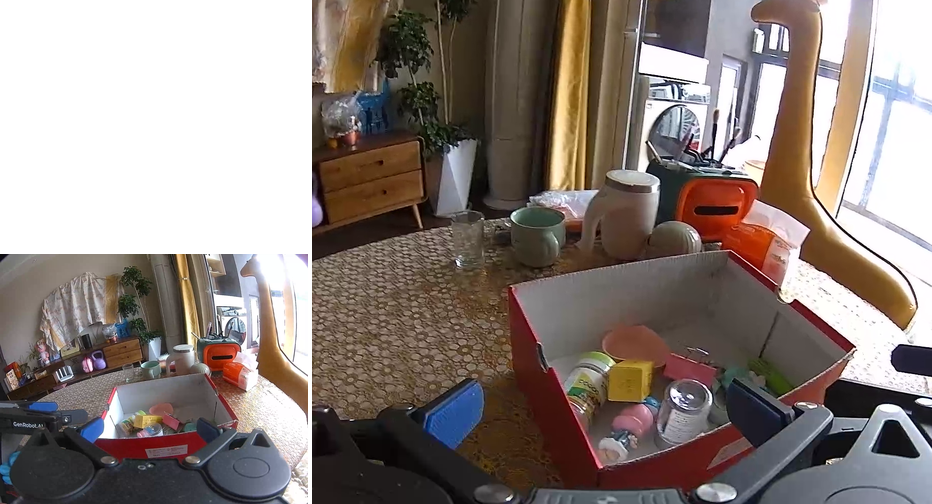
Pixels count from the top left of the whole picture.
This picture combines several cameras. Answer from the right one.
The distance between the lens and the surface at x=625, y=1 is 156.6 centimetres.
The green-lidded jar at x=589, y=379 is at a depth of 32.7 centimetres.
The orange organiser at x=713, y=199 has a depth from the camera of 66.4 centimetres.
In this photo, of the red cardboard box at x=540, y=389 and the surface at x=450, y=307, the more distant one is the surface at x=450, y=307.
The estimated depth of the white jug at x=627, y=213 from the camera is 59.1 centimetres.
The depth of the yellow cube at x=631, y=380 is 31.3 centimetres.
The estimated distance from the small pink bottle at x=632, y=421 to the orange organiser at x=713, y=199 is 45.7 centimetres.
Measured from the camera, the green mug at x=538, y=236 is 54.1 centimetres away.
